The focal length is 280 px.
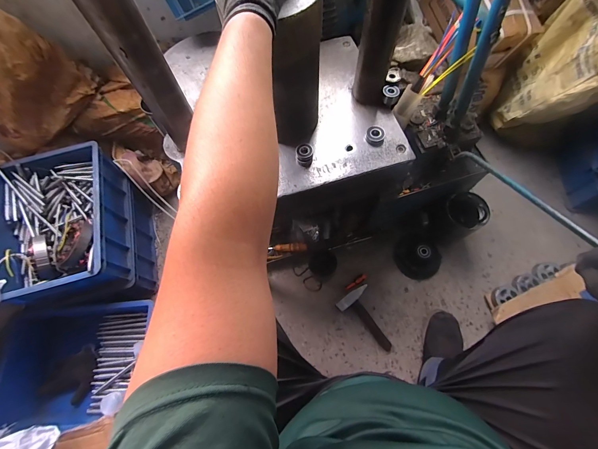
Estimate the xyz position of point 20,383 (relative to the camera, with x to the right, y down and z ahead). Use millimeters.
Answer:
(-770, 440, 783)

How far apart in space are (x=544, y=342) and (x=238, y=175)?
1.769 feet

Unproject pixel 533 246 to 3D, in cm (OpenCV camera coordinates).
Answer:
(79.2, 7.6, 95.4)

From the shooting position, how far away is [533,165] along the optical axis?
3.440ft

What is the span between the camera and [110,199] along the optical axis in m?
0.82

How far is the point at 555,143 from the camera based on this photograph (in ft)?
3.18

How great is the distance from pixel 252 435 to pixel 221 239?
4.86 inches

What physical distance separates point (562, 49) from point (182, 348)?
119.2 centimetres

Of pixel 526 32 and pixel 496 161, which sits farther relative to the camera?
pixel 496 161

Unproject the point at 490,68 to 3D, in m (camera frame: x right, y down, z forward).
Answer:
(0.656, -0.532, 0.968)

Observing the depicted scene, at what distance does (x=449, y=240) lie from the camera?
95.0cm

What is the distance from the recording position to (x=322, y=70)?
0.67 metres

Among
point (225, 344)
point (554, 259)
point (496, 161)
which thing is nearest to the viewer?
point (225, 344)

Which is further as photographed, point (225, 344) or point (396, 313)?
point (396, 313)

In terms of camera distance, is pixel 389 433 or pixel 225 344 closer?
pixel 225 344

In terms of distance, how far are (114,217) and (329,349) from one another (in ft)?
2.45

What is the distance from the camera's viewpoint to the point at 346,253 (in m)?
0.94

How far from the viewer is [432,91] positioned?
0.75 metres

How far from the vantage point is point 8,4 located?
800 millimetres

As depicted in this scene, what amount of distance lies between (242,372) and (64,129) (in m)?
1.12

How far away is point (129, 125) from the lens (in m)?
0.90

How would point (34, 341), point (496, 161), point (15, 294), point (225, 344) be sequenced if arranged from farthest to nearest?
point (496, 161) > point (34, 341) > point (15, 294) > point (225, 344)

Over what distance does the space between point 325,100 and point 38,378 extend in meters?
1.10
